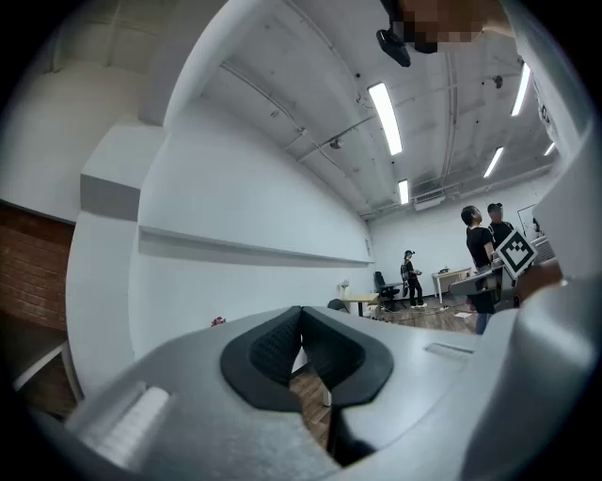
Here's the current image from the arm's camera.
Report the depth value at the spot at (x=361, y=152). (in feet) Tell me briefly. 8.1 ft.
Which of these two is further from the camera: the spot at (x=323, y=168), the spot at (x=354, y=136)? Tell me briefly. I think the spot at (x=323, y=168).
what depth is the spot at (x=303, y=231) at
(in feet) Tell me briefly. That's 6.1 ft.
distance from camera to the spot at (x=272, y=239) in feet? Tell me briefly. The spot at (x=272, y=239) sits about 4.6 ft away.
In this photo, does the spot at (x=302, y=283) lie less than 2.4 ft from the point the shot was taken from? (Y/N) N
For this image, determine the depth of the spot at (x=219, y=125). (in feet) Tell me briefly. About 3.9 ft from the camera.
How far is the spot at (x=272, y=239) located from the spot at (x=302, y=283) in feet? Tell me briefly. 2.5 ft
